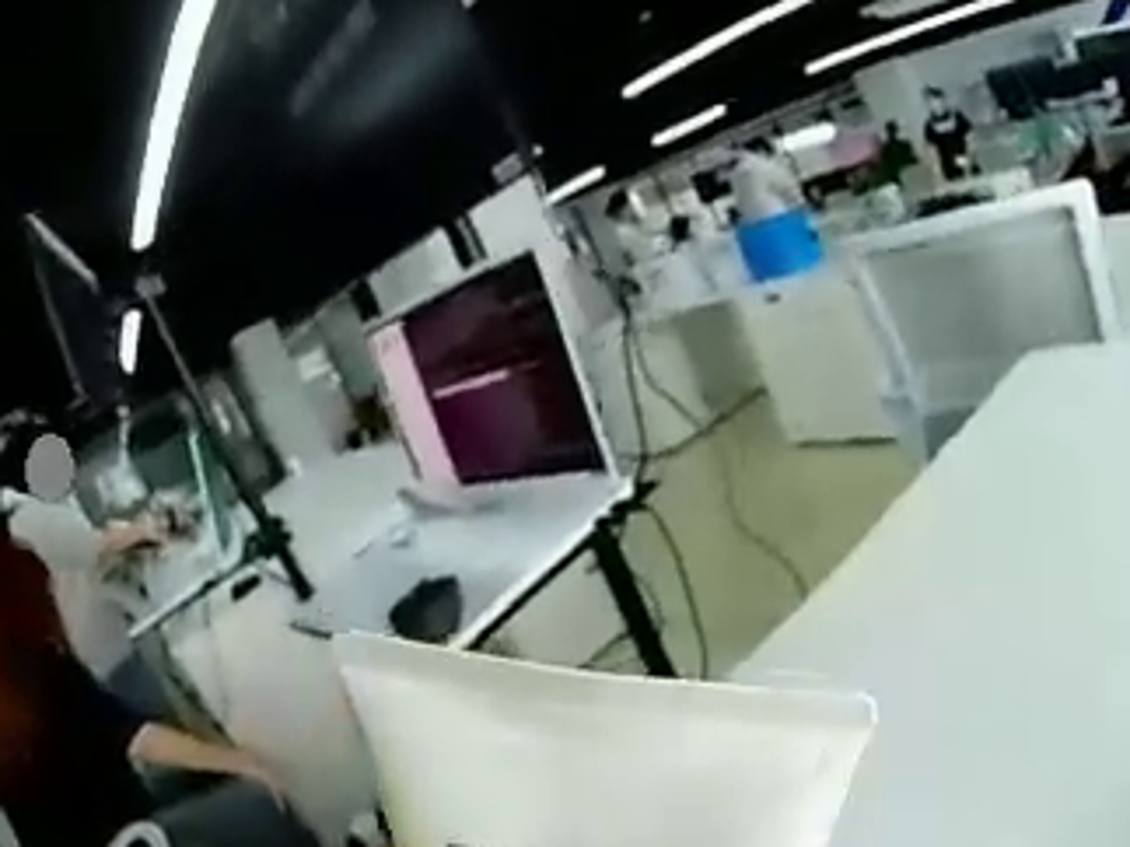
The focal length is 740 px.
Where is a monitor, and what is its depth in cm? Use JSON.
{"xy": [488, 390], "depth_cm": 73.3}
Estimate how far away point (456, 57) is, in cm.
43.0
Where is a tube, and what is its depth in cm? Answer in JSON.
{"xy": [610, 841], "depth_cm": 7.6}
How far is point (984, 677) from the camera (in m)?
0.440
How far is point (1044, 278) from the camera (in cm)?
93.9
